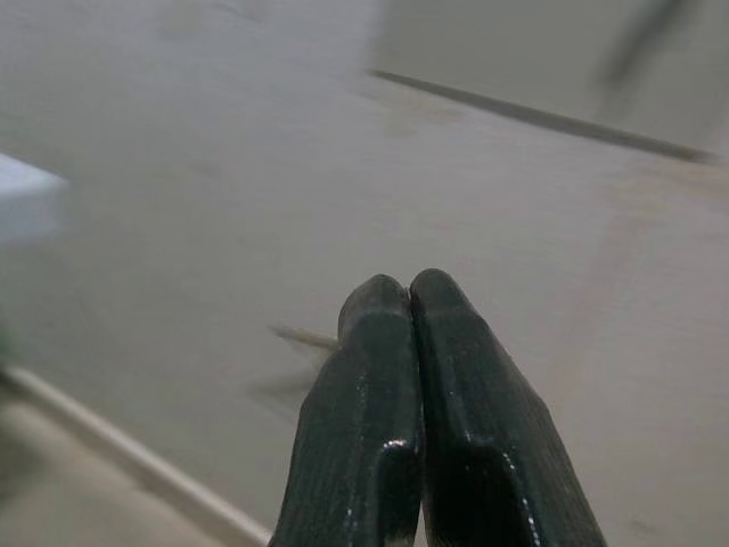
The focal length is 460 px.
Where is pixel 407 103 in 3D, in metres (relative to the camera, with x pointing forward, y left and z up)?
(0.438, -0.041, 0.159)

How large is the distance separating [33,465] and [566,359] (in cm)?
94.2

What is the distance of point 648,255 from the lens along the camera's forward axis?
39.2 cm

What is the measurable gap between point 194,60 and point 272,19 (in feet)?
0.393

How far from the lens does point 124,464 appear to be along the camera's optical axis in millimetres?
856

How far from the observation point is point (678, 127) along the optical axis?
35.4 cm

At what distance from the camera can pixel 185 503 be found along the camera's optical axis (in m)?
0.825

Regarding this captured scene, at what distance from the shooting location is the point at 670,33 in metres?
0.338

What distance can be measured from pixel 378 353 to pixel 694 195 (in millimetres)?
403

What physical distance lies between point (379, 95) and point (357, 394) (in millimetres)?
429

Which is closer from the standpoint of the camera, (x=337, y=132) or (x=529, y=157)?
(x=529, y=157)

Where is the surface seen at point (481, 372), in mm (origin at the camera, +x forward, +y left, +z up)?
(64, -16, -14)

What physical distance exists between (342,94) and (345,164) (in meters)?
0.071

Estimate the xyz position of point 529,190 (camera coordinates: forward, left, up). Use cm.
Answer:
(41.7, -15.0, 7.1)

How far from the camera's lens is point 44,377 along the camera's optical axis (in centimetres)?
88.9

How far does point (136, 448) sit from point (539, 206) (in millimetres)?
815

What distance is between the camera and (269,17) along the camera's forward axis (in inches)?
18.61

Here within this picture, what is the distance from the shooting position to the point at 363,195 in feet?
1.603

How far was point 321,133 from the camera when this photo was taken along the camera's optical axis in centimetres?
48.7

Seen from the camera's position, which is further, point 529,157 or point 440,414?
point 529,157

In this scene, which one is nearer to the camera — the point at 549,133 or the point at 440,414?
the point at 440,414

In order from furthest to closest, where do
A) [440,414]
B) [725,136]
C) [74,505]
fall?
[74,505] > [725,136] > [440,414]

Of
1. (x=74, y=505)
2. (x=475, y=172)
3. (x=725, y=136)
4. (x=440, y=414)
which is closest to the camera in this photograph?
(x=440, y=414)
